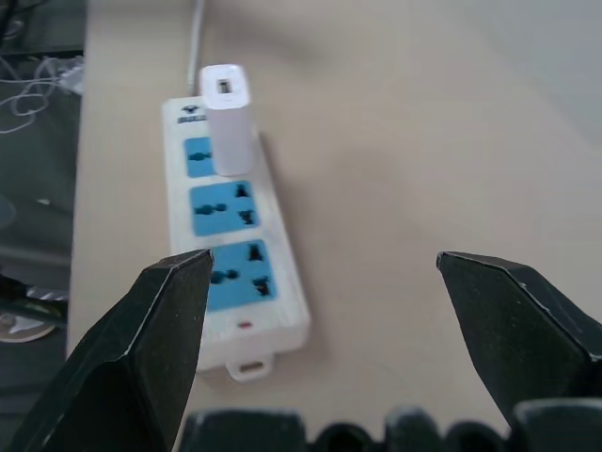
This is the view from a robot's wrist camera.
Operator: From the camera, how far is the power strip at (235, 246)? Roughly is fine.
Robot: Approx. 7 inches
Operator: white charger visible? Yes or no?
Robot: Yes
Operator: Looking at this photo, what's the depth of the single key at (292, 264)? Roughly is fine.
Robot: Not found
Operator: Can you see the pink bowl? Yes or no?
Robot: No
